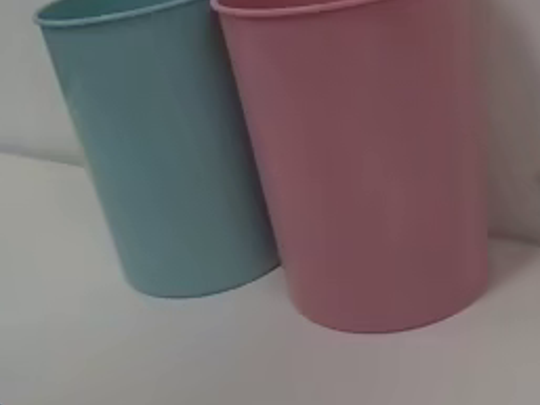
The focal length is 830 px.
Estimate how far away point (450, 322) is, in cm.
54.4
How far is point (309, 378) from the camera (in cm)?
51.6
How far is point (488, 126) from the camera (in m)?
0.605
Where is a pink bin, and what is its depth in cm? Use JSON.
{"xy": [362, 118], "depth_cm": 48.9}
